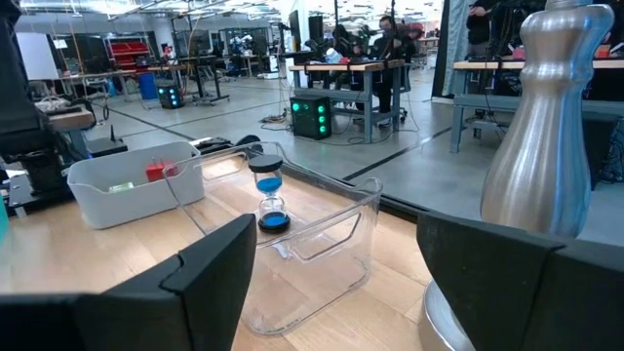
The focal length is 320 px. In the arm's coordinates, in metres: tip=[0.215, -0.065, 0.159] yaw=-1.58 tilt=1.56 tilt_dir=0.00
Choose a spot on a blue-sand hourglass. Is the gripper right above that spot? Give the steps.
Blue-sand hourglass: pixel (265, 165)
Spot straight below the gripper: below the image
Error right in the image ~ -0.077 m
Error up in the image ~ 0.285 m
Image right, in the arm's axes = (cos(yaw), sin(yaw)) = (cos(-1.58), sin(-1.58)) = (-0.009, -1.000)
Image up, in the arm's axes = (-sin(yaw), cos(yaw)) = (1.000, -0.009)
Move = error right * image right + error up * image up = -0.077 * (-0.009, -1.000) + 0.285 * (1.000, -0.009) = (0.286, 0.074) m
Goal = tip + move = (0.215, -0.065) + (0.286, 0.074) = (0.501, 0.009) m
Distance to move = sqrt(0.286**2 + 0.074**2) = 0.295 m
Lined up (within 0.02 m)? 0.295 >= 0.02, so no
